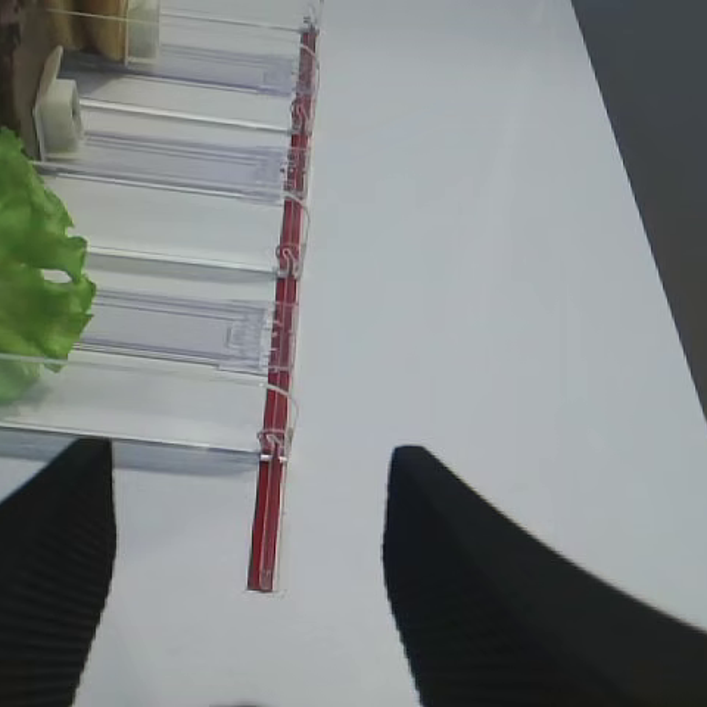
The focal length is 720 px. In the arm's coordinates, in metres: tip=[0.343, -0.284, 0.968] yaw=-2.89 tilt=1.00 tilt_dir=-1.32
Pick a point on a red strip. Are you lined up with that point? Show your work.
Red strip: at (279, 426)
Where the gripper would land if it went straight down: (253, 677)
Offset right in the picture ~ 0.011 m
Offset up in the picture ~ 0.103 m
Picture right, in the arm's axes = (cos(yaw), sin(yaw)) = (cos(-2.89), sin(-2.89)) = (-0.969, -0.249)
Picture up, in the arm's axes = (-sin(yaw), cos(yaw)) = (0.249, -0.969)
Move = offset right * picture right + offset up * picture up = 0.011 * (-0.969, -0.249) + 0.103 * (0.249, -0.969) = (0.015, -0.103) m
Target = tip + move = (0.343, -0.284) + (0.015, -0.103) = (0.358, -0.387) m
Length of the move = sqrt(0.015**2 + (-0.103)**2) = 0.104 m
Lined up (within 0.02 m)? 0.104 >= 0.02, so no
